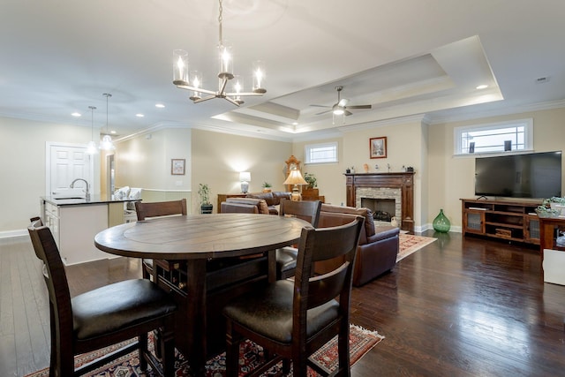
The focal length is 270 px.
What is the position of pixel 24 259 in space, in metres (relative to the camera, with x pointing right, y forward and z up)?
(-3.80, 4.01, -1.04)

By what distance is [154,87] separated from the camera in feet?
13.9

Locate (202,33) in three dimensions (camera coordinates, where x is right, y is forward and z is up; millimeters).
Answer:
(-794, 2703, 1544)

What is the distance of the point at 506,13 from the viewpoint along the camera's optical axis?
2365 millimetres

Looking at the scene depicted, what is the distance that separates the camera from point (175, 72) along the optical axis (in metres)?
2.24

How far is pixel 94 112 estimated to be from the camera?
5.75 m

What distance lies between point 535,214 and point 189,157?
23.4 feet

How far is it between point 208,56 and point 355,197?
5178 mm

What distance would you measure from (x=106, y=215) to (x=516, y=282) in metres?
5.46

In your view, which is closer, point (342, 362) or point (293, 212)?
point (342, 362)

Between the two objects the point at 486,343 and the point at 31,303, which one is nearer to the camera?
the point at 486,343

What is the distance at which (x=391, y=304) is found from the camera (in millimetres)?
2621

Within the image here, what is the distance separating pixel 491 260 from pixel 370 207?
3.36 meters

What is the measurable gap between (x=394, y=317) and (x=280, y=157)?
714 cm

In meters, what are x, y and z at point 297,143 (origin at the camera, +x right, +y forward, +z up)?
(0.50, 9.41, 1.56)

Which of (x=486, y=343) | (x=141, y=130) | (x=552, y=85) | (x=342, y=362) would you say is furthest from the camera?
(x=141, y=130)

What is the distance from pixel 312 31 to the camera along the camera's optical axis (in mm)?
2684

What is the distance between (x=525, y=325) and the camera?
2209 millimetres

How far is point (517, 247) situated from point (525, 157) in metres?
1.69

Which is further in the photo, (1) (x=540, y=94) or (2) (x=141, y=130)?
(2) (x=141, y=130)

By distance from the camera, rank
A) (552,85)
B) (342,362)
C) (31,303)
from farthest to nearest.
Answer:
(552,85) > (31,303) > (342,362)

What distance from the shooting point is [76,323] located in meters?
1.16

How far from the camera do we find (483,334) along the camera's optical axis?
2.09 m
